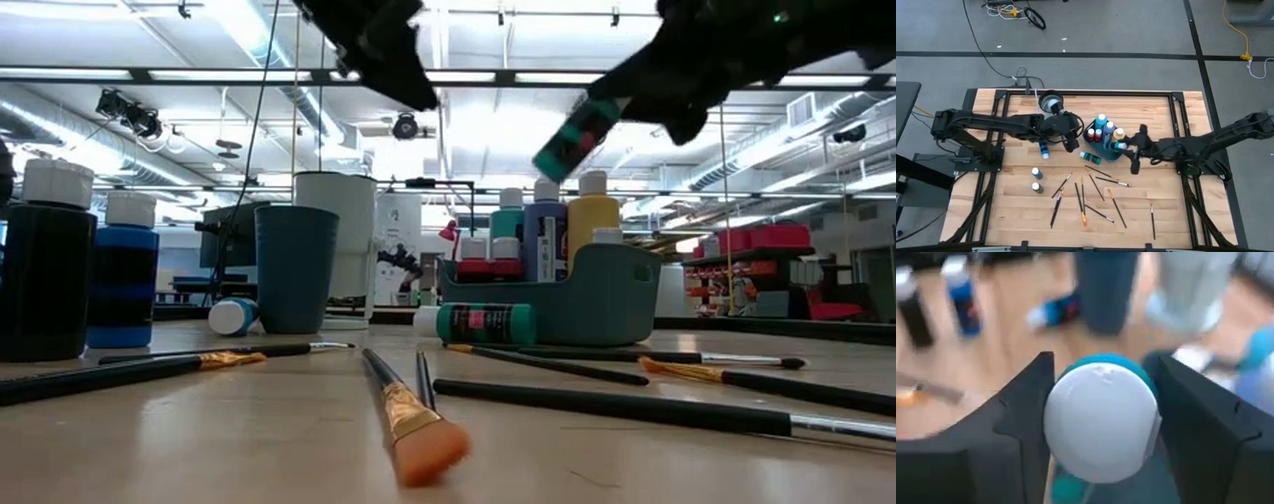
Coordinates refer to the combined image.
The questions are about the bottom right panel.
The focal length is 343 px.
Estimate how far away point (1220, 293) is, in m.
0.41
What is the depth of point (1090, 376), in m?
0.08
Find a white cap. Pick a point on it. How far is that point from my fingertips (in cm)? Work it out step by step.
Where the fingertips would meet: pixel (1112, 387), depth ≈ 10.9 cm
White cap: pixel (1100, 414), depth ≈ 8.2 cm
Forward = object depth − fingertip depth = 8.2 − 10.9 = -2.7 cm
Right of the fingertips ≈ -0.6 cm
Down from the fingertips ≈ 0.2 cm
Total distance = √(forward² + right² + down²) = √((-2.7)² + (-0.6)² + 0.2²) = 2.8 cm
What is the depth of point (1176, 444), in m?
0.09
